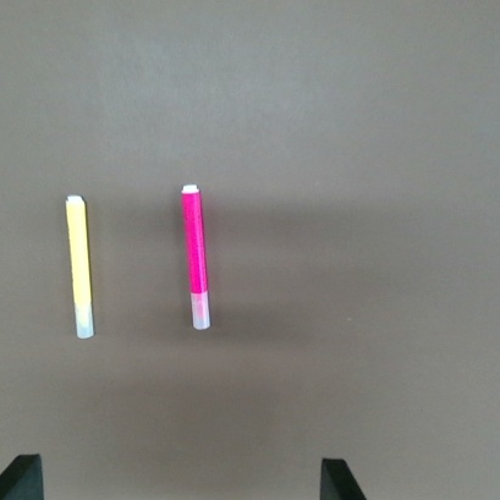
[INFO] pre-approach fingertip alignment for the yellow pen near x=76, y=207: left: 10.9 cm / up: 10.7 cm
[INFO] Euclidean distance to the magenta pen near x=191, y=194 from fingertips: 28.6 cm
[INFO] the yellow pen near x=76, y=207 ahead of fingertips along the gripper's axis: 26.3 cm
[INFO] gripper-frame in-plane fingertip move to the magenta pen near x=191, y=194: left: 0.9 cm / up: 11.7 cm
